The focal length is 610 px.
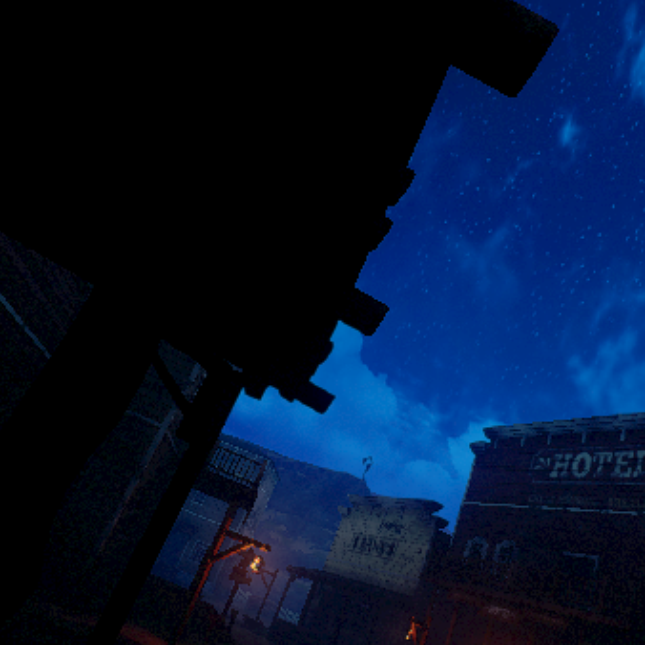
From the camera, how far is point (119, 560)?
21412mm

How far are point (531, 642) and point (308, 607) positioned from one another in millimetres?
17577

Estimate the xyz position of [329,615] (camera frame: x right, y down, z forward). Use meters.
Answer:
(0.52, 16.48, 35.58)

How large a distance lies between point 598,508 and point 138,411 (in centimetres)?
1746

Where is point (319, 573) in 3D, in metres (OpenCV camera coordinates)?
(-0.02, 14.20, 35.69)

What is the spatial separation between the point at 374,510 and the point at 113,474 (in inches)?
868

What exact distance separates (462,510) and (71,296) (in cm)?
2204

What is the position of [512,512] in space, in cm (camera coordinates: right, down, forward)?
(862, 856, 2739)

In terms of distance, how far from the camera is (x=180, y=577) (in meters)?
58.8

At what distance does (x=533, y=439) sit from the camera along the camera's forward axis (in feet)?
93.6

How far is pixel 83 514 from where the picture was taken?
1800cm

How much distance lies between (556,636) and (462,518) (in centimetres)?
816

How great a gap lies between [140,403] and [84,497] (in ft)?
9.56

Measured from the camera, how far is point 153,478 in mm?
20786

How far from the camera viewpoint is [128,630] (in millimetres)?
16703

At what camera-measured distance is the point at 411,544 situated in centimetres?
3248

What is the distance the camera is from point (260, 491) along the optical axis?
2132 inches

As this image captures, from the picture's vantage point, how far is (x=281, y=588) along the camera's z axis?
65421mm
